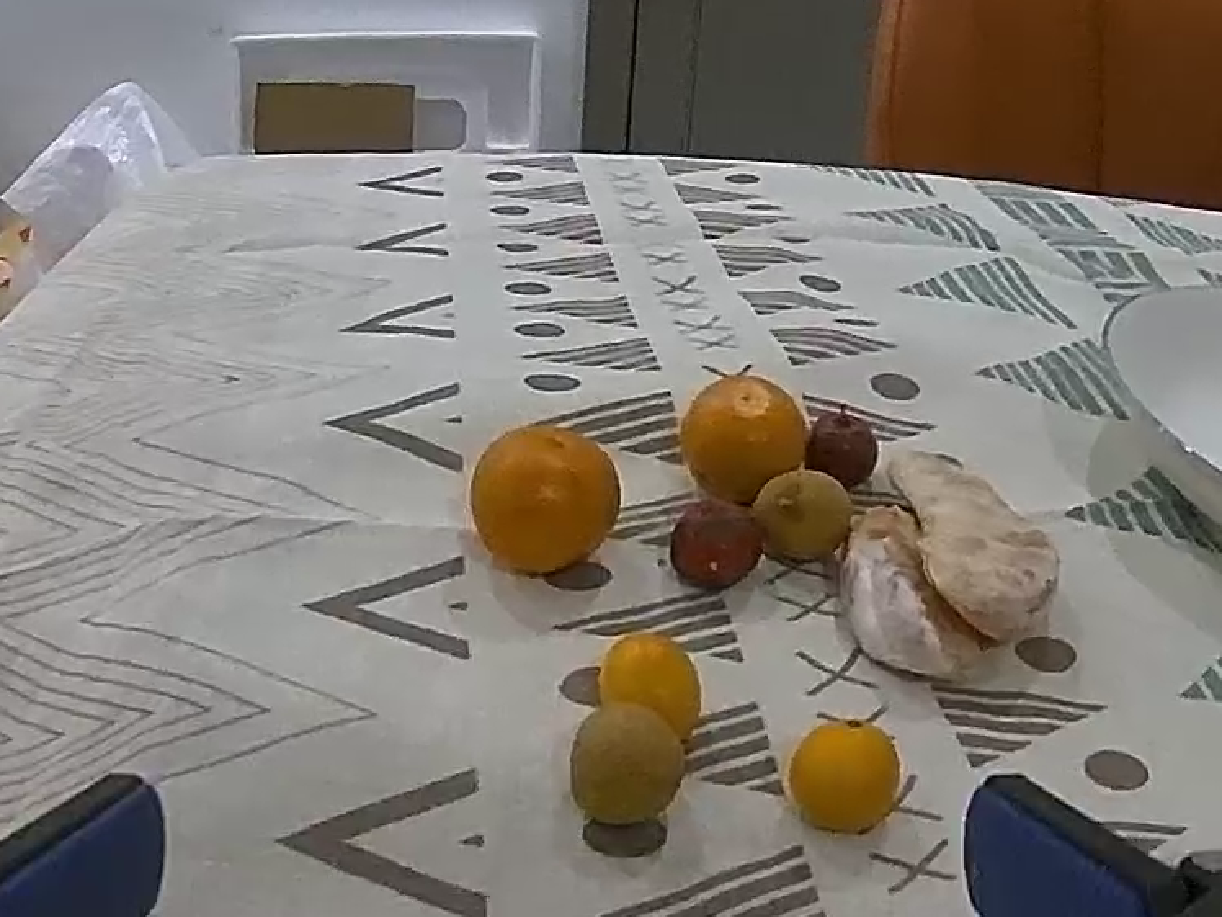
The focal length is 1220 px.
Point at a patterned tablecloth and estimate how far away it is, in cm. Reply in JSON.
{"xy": [191, 483], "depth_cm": 35.9}
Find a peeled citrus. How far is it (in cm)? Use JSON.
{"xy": [940, 576], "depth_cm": 30.1}
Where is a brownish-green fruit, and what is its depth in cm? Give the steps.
Position in the image: (626, 762)
Opposite edges: (628, 703), (628, 824)
Apparent span = 824 - 703 = 121 px
True span: about 2.6 cm
Distance = focal length * true span / apparent span = 1220 * 2.6 / 121 = 26.2 cm
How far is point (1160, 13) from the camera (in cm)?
86.2
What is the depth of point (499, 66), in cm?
173.7
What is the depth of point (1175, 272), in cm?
55.8
